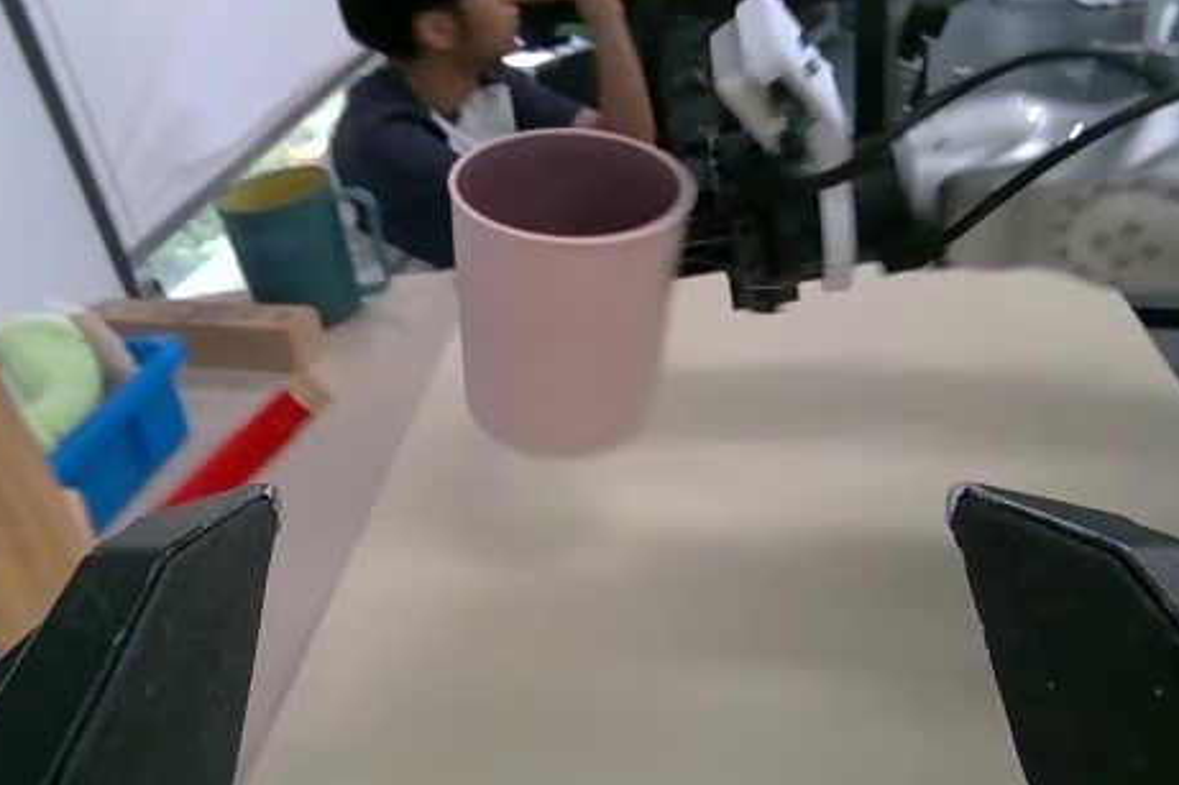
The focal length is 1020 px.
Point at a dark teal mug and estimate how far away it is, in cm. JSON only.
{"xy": [282, 216], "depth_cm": 70.0}
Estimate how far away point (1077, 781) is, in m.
0.080
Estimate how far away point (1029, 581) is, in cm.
8.8
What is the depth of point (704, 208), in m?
0.380
